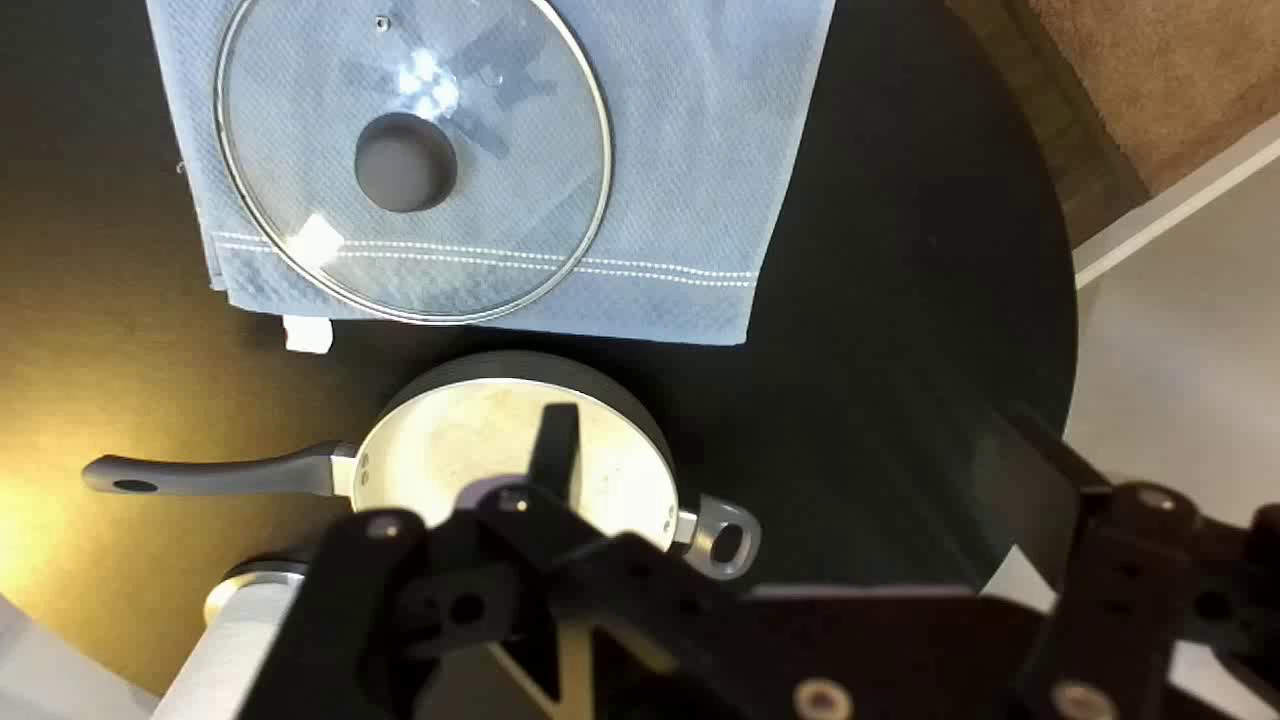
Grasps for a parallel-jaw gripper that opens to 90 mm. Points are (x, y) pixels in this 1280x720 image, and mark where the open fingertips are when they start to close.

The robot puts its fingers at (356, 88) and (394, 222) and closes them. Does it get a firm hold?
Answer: Yes

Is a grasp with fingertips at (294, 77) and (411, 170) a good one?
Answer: No

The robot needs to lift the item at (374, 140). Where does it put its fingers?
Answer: [[354, 110], [462, 201]]

